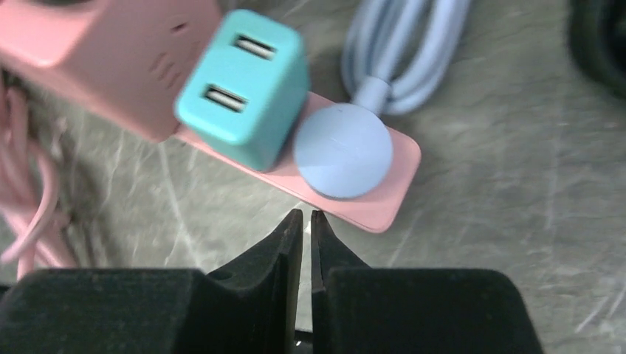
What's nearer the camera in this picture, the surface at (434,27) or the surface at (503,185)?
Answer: the surface at (434,27)
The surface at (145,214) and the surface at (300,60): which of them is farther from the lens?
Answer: the surface at (145,214)
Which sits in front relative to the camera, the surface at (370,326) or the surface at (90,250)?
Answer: the surface at (370,326)
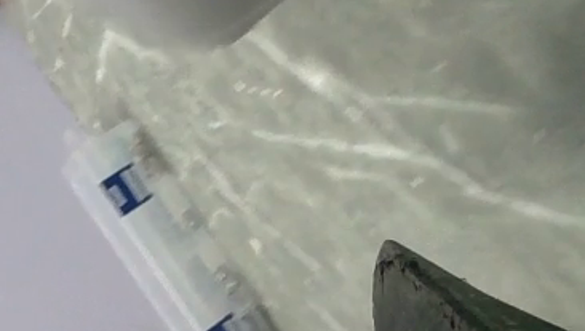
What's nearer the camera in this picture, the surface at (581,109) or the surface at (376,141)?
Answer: the surface at (581,109)
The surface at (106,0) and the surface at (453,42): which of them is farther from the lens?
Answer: the surface at (453,42)
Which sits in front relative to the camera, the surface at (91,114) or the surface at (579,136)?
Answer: the surface at (579,136)
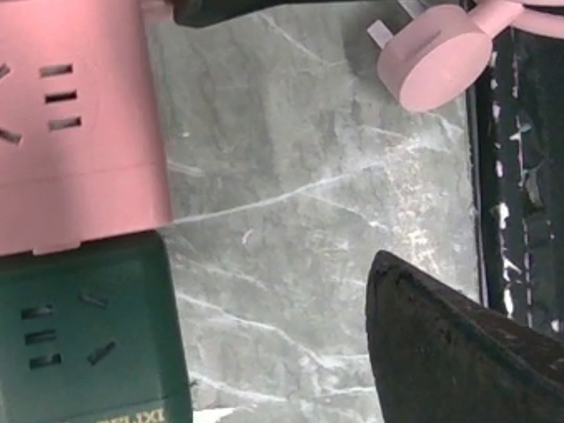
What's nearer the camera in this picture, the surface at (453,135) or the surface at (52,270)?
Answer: the surface at (52,270)
